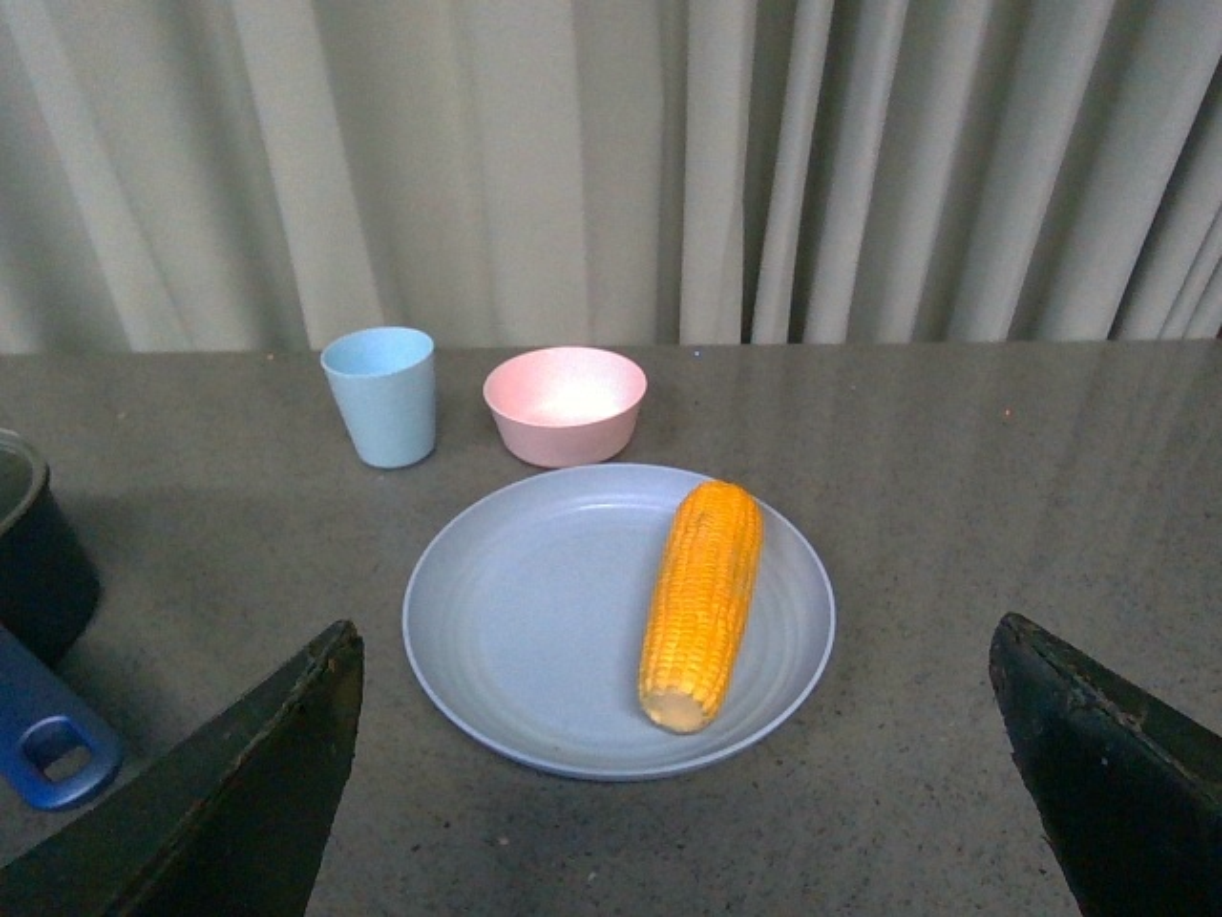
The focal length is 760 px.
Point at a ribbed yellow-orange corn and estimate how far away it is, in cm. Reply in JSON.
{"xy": [701, 602], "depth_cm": 36.6}
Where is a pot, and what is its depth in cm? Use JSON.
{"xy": [29, 556], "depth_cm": 38.0}
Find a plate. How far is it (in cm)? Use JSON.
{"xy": [516, 650], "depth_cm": 39.9}
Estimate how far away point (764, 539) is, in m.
0.446
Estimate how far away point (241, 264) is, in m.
0.696
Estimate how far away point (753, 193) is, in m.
0.649
